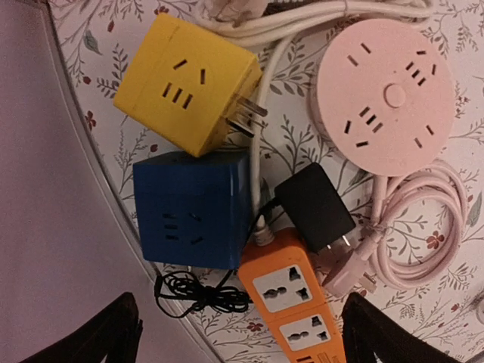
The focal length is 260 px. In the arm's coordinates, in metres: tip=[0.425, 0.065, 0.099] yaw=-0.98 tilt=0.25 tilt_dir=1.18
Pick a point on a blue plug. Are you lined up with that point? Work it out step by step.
Blue plug: pixel (192, 200)
Spot straight below the gripper: (257, 227)
Offset right in the picture ~ -0.031 m
Offset up in the picture ~ 0.031 m
Picture right, in the arm's axes = (cos(yaw), sin(yaw)) = (cos(-0.98), sin(-0.98)) = (0.557, -0.830)
Picture up, in the arm's axes = (-sin(yaw), cos(yaw)) = (0.830, 0.557)
Move = offset right * picture right + offset up * picture up = -0.031 * (0.557, -0.830) + 0.031 * (0.830, 0.557) = (0.008, 0.043) m
Goal = tip + move = (0.425, 0.065) + (0.008, 0.043) = (0.433, 0.108) m
Length of the move = sqrt(0.008**2 + 0.043**2) = 0.044 m
Lined up (within 0.02 m)? 0.044 >= 0.02, so no
